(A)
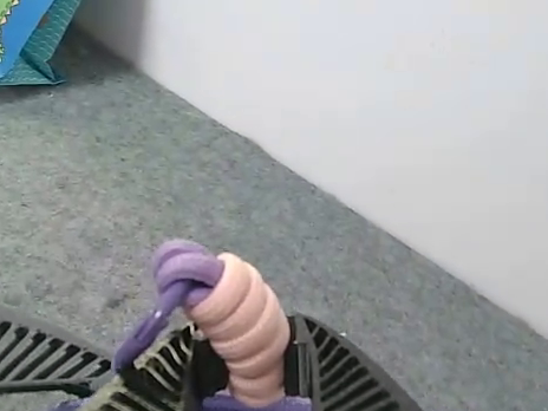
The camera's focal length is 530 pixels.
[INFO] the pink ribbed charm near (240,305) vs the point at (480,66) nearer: pink ribbed charm near (240,305)
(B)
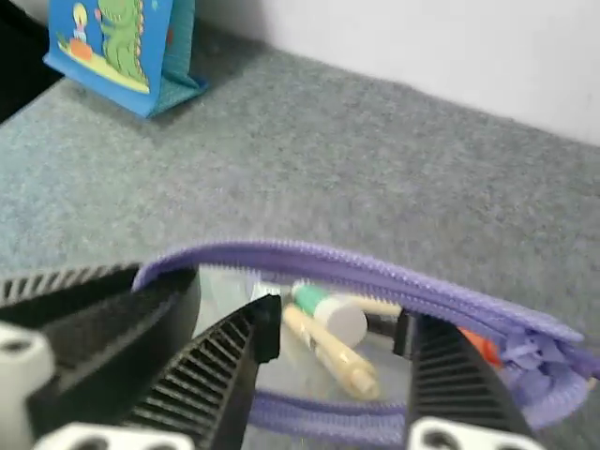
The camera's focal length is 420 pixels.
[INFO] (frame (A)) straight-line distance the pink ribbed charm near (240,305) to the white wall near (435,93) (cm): 39.4
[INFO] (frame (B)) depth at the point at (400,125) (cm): 39.7
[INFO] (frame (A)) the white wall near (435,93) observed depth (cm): 44.7
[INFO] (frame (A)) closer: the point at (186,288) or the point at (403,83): point at (186,288)
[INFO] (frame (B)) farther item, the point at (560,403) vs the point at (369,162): point at (369,162)
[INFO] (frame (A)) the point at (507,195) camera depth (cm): 44.6
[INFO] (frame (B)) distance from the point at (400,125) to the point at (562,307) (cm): 20.5
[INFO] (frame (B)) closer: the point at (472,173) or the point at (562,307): point at (562,307)
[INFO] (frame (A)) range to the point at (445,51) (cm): 42.8
